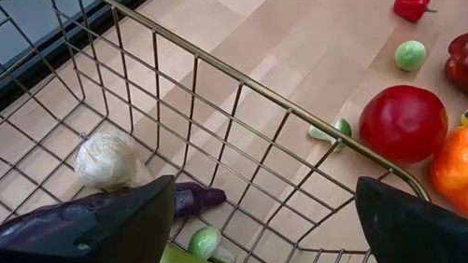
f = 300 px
gripper lateral delta to the whitish garlic-like bulb @ (109, 166) (centimeters): left by 10.4
range to the purple eggplant @ (196, 198) from gripper tips (centimeters): 12.7
the small green ball @ (410, 53) ahead of fingertips along the gripper's pointing direction (centimeters): 23.1
the whitish garlic-like bulb @ (109, 166) camera distance (centimeters): 21.7
left or right from the jaws to the small green ball @ (410, 53): right
